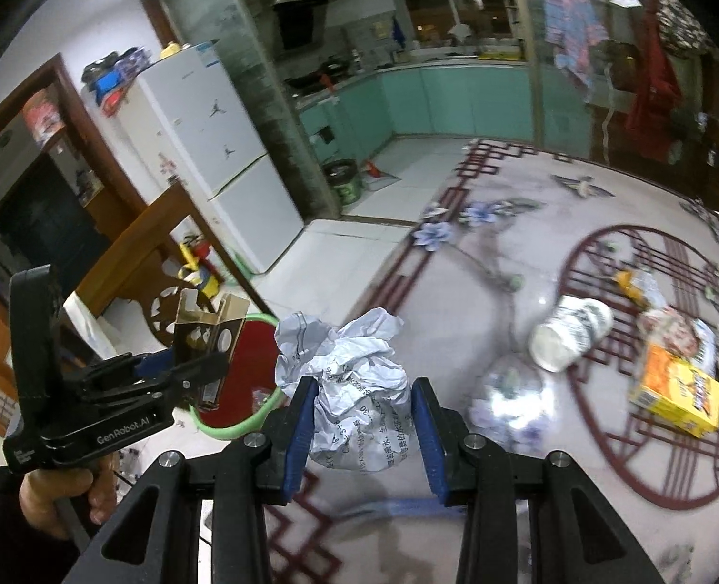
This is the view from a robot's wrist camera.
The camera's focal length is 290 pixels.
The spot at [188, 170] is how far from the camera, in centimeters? Approximately 123.2 centimeters
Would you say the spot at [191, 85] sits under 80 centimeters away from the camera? Nope
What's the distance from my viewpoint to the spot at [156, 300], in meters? Approximately 0.547 meters
